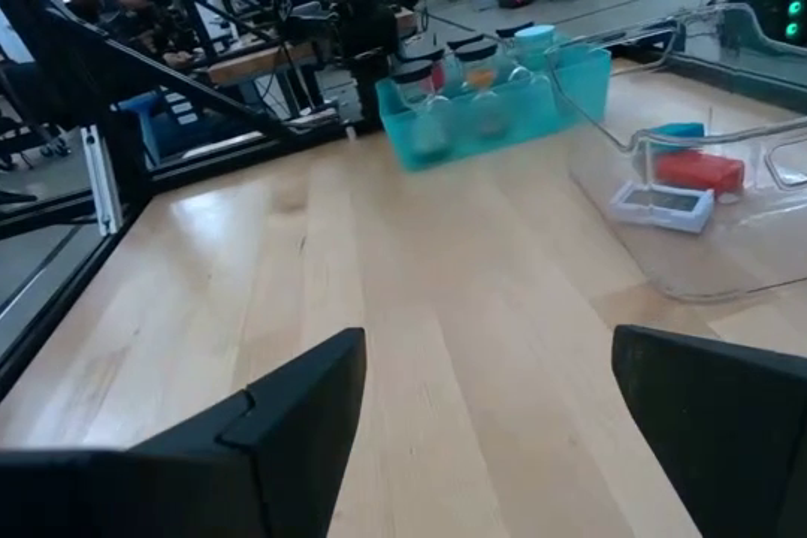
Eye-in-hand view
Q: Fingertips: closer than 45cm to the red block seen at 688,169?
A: Yes
